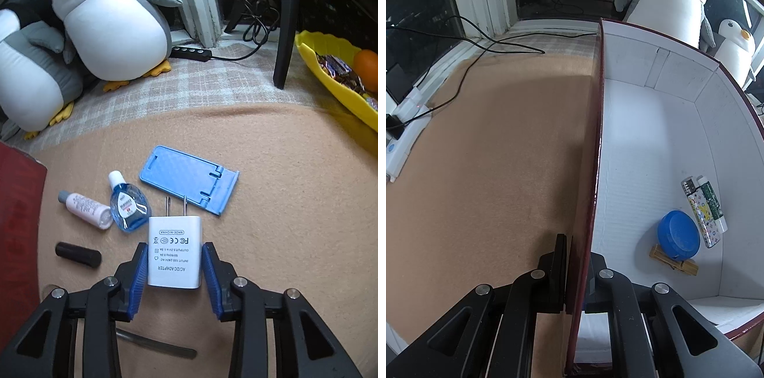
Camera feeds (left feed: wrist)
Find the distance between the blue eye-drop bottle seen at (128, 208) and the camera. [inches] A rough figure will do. Somewhere near 5 inches.
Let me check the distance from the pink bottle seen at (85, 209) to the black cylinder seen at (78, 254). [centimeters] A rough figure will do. 4 centimeters
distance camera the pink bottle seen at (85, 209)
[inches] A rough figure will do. That's 6 inches.
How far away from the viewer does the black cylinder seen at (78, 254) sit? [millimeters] 138 millimeters or so.
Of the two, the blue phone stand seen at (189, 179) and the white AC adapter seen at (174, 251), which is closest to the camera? The white AC adapter is nearer.
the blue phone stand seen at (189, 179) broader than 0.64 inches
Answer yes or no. Yes.
